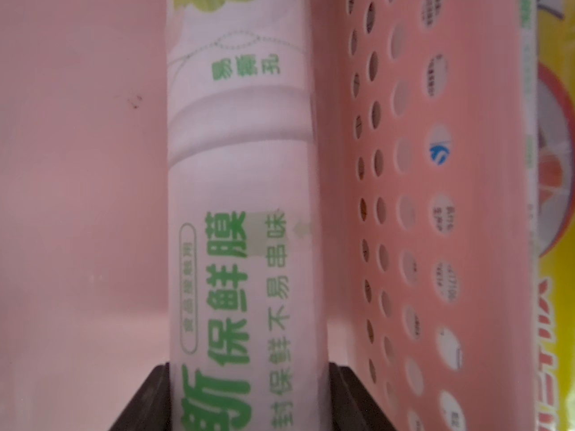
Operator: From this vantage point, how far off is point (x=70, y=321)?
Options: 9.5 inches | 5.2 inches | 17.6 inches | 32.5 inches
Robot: 5.2 inches
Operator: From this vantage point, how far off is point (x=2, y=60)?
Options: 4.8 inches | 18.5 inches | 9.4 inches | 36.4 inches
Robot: 4.8 inches
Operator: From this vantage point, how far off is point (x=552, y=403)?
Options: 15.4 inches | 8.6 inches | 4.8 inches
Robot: 4.8 inches
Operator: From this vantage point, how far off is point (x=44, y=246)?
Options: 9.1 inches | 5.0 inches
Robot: 5.0 inches
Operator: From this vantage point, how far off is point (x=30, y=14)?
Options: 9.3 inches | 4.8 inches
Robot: 4.8 inches
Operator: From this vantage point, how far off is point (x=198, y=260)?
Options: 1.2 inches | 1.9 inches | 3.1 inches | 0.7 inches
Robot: 3.1 inches
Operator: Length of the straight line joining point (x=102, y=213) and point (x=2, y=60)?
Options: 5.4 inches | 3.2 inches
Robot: 3.2 inches
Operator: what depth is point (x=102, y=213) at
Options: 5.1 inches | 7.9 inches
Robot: 5.1 inches
